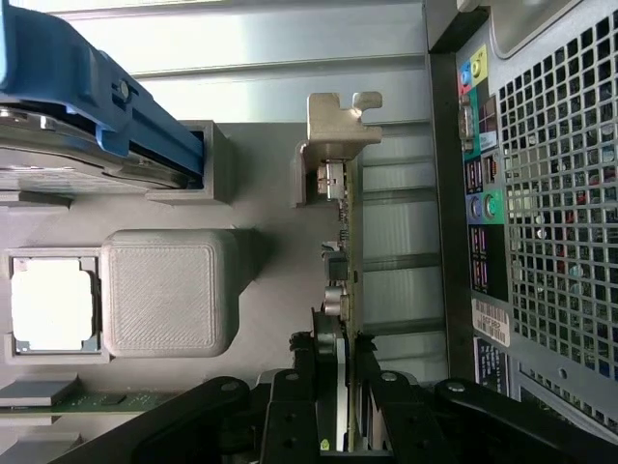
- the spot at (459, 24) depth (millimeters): 182
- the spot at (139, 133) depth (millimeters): 113
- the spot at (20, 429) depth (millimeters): 222
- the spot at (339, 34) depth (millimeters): 224
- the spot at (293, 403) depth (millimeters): 87
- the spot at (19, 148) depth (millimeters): 88
